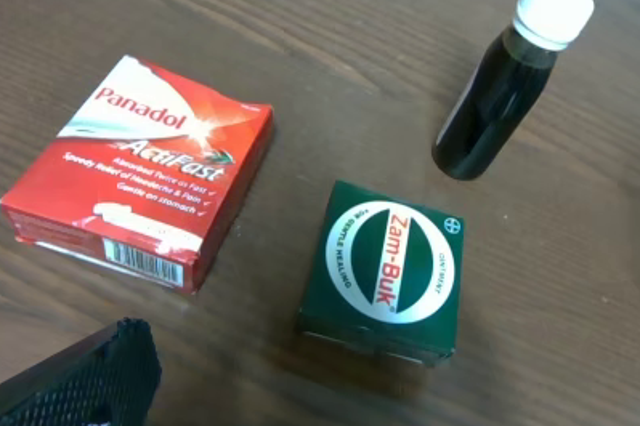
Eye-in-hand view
If only a small patch of counter is free, is the white cap at (555,4) the better one to put there rather than the small green Zam-Buk box at (380,297)?
[A] yes [B] no
A
In a largest-first ranking, would it be wrong to place the white cap at (555,4) ahead of the red Panadol ActiFast box at (124,199)?
[A] no [B] yes
B
If the red Panadol ActiFast box at (124,199) were nudged away from the picture's centre line, which way would it travel, left or right?
[A] left [B] right
A
